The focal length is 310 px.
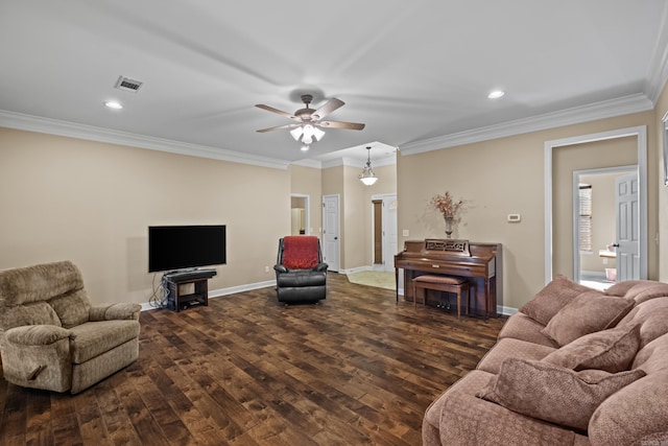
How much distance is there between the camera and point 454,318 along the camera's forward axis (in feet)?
14.0

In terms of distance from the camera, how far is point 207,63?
2633mm

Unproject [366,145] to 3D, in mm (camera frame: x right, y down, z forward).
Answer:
(669, -1571, 6355)

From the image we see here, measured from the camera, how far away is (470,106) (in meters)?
3.67

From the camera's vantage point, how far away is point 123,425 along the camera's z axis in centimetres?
208

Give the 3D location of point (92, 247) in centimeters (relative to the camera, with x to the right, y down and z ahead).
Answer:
(-339, 34, 439)

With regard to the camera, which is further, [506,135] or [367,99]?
[506,135]

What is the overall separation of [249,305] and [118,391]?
2.50m

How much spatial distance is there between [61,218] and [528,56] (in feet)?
18.5

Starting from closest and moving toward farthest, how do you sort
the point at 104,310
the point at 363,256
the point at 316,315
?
the point at 104,310
the point at 316,315
the point at 363,256

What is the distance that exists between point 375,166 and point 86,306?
6.40 metres

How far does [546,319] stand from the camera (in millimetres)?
2508

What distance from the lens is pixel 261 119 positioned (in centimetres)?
409

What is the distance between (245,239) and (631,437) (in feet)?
19.2

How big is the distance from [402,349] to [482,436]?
2.22m

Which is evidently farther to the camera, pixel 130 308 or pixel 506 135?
pixel 506 135

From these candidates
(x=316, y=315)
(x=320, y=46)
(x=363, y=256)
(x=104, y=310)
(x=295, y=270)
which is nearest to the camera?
(x=320, y=46)

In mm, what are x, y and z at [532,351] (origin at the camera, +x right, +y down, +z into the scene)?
(1279, 826, 2010)

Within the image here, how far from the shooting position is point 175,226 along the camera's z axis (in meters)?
5.01

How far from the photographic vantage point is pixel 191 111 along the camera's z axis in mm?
3738

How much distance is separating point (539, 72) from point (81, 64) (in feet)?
13.2

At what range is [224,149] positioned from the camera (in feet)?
18.7

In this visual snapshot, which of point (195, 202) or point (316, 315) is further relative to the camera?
point (195, 202)
